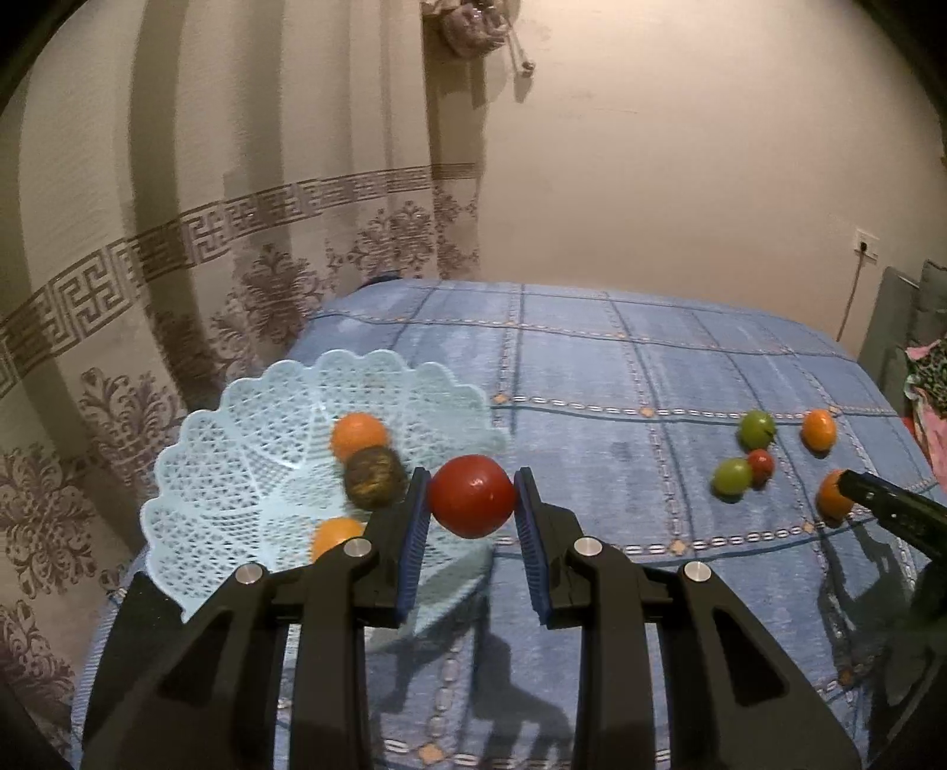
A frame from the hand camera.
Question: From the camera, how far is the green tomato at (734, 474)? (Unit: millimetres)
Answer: 197 mm

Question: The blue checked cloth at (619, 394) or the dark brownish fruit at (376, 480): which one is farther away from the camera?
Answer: the blue checked cloth

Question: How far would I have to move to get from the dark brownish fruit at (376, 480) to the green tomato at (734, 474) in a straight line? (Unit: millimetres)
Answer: 234 mm

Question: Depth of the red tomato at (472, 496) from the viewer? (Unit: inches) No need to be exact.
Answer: 4 in

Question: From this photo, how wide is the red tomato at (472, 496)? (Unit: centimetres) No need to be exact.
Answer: 3 cm

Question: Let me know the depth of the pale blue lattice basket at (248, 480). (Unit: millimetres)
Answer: 211 mm

